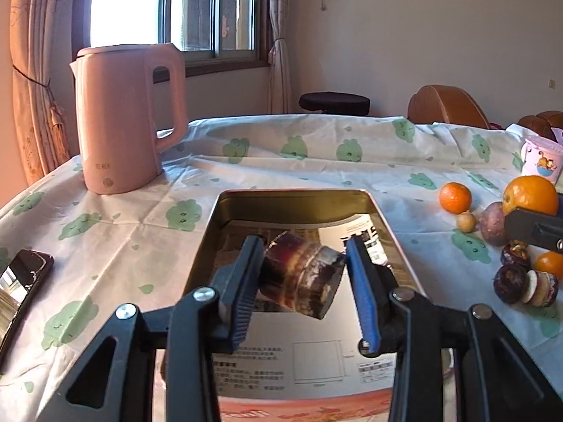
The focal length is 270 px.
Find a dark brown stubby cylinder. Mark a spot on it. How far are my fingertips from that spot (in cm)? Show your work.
Where the fingertips would meet: pixel (303, 245), depth ≈ 13.1 cm
Dark brown stubby cylinder: pixel (300, 274), depth ≈ 9.9 cm
Ahead = object depth − fingertip depth = 9.9 − 13.1 = -3.2 cm
Right of the fingertips ≈ -0.1 cm
Down from the fingertips ≈ 0.3 cm
Total distance = √(ahead² + right² + down²) = √((-3.2)² + (-0.1)² + 0.3²) = 3.2 cm
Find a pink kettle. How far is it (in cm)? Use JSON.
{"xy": [120, 145], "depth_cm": 31.3}
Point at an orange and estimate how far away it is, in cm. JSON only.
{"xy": [454, 194], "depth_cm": 29.5}
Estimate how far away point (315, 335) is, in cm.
16.1
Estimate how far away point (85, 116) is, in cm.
27.6
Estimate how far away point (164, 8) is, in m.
1.098
